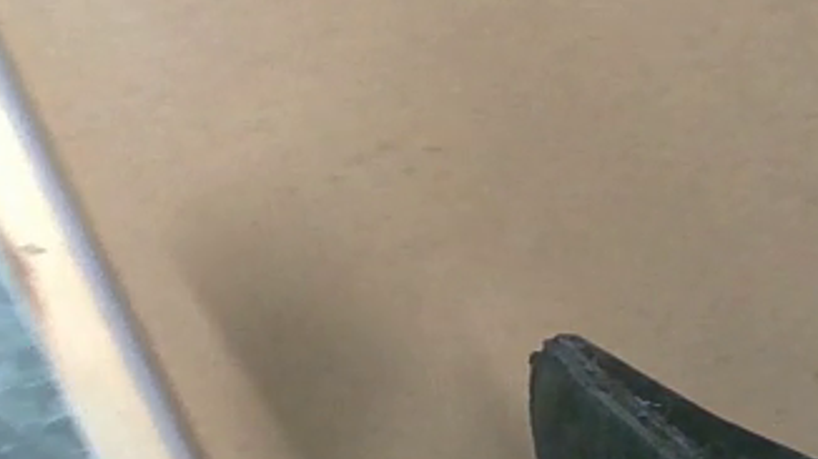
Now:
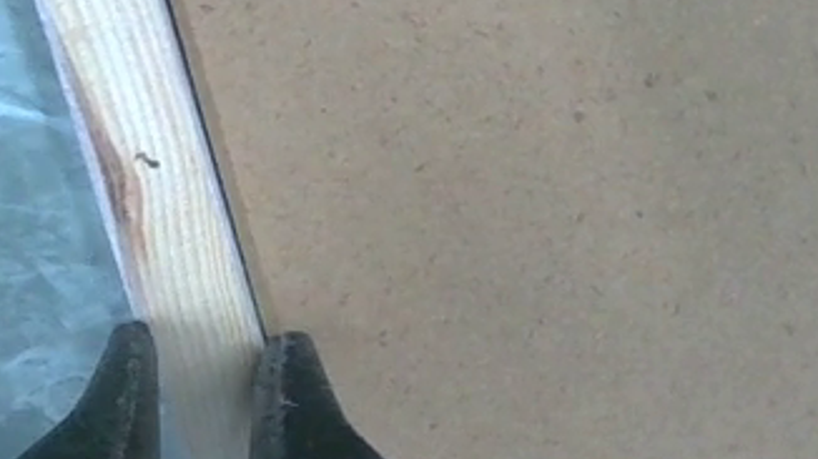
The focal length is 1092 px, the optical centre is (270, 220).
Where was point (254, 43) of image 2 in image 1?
[77, 138]
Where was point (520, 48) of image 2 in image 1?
[259, 122]
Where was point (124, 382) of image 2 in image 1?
on the gripper
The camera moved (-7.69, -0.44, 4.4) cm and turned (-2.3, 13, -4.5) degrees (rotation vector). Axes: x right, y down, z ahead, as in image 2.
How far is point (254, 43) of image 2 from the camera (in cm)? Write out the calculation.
Same point in image 1: (77, 138)
Lens distortion: small
Corrected for the turn = (77, 138) rotated by (2.3, -13, 4.5) degrees = (-186, 60)
Disparity in x = -186 - 254 = -440 px
Pixels from centre = -186 - 270 = -456 px
Depth = (focal length * move right - pixels from centre * move ahead) / disparity = (1092 * (-7.69) - (-456) * 4.4) / (-440) = (-8397.48 - (-2006.4)) / (-440) = -6391.08 / (-440) = 14.5 cm
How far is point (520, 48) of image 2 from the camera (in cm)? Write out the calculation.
Same point in image 1: (259, 122)
Lens distortion: small
Corrected for the turn = (259, 122) rotated by (2.3, -13, 4.5) degrees = (16, 64)
Disparity in x = 16 - 520 = -504 px
Pixels from centre = 16 - 270 = -254 px
Depth = (focal length * move right - pixels from centre * move ahead) / disparity = (1092 * (-7.69) - (-254) * 4.4) / (-504) = (-8397.48 - (-1117.6)) / (-504) = -7279.88 / (-504) = 14.4 cm
